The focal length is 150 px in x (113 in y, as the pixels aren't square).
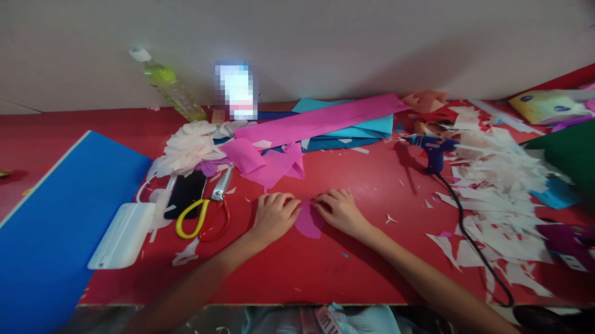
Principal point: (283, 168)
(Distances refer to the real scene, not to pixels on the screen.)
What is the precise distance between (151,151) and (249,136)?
0.293 m

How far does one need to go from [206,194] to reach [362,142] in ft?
1.461

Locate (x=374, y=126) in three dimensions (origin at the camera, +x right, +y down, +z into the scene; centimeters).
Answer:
(24.7, -15.2, 39.6)

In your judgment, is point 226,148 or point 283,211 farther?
point 226,148

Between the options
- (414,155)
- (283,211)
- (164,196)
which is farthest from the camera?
(414,155)

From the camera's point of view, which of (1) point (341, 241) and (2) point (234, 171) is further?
(2) point (234, 171)

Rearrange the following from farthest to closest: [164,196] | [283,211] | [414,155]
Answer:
[414,155]
[164,196]
[283,211]

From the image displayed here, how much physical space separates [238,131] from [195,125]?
0.420 feet

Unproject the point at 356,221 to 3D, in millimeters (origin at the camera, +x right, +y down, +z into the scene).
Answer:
(126, 121, 254)

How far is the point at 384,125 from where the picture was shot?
0.398 m

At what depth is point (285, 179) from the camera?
359 millimetres

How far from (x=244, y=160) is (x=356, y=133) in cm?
32.0

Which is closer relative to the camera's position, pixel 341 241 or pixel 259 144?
pixel 341 241

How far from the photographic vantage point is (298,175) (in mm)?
362

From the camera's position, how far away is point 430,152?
0.345m

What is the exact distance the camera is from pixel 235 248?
0.251 metres

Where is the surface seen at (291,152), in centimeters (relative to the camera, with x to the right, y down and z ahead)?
(2.1, -5.7, 38.1)

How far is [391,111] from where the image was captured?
1.321ft

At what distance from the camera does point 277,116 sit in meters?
0.419

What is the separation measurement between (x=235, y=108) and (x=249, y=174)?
0.293 m

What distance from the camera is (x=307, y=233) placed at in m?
0.299

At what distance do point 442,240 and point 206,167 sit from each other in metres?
0.559

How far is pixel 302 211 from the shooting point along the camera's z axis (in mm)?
319
